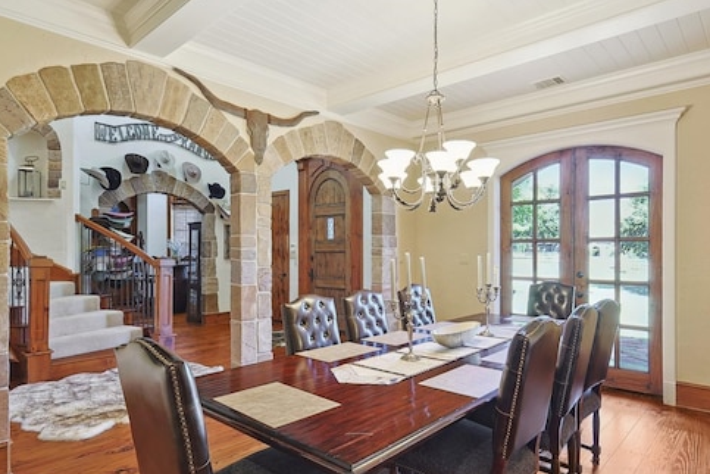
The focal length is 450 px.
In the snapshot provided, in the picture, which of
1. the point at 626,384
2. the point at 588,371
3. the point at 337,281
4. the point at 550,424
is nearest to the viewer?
the point at 550,424

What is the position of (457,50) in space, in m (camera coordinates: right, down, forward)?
(0.73, -1.30, 3.21)

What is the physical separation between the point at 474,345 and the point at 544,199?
92.3 inches

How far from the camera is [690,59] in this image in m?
3.33

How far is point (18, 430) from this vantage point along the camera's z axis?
3.22 meters

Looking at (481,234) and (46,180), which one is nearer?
(481,234)

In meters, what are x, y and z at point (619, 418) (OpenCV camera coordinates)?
(1.99, 1.37, 3.21)

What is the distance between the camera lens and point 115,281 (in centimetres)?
620

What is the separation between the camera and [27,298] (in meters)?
4.57

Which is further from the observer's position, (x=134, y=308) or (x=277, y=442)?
(x=134, y=308)

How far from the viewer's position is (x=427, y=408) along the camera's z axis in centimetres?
158

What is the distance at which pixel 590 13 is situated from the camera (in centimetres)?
258

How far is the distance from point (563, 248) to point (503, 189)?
34.4 inches

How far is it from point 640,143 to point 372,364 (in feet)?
10.1

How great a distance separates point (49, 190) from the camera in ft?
20.7

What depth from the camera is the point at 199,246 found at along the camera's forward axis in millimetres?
8455

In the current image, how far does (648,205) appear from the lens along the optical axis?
3730 mm

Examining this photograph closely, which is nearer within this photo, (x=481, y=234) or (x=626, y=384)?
(x=626, y=384)

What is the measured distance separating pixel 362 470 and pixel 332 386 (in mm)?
683

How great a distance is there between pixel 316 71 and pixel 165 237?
651cm

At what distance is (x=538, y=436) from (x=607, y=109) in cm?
317

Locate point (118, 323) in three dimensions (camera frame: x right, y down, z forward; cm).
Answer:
(-282, 104, 557)

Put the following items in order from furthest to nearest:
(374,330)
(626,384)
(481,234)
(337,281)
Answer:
(337,281), (481,234), (626,384), (374,330)
